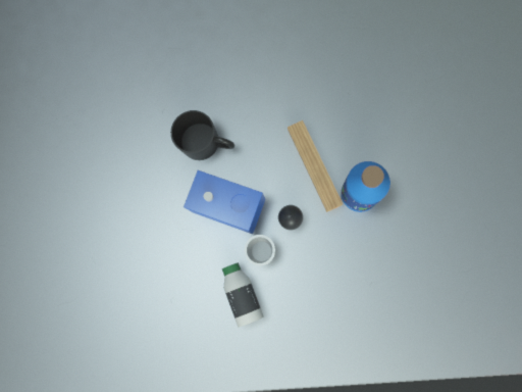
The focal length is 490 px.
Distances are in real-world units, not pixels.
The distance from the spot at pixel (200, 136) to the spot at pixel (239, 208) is 17cm.
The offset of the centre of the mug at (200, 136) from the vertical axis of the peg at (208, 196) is 12cm.
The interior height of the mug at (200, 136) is 6cm.
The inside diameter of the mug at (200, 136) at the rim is 7cm.
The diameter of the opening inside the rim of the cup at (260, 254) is 4cm.
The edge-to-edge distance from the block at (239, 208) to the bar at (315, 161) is 9cm.
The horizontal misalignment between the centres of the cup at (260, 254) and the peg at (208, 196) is 12cm.
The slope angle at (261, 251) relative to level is 0 degrees.
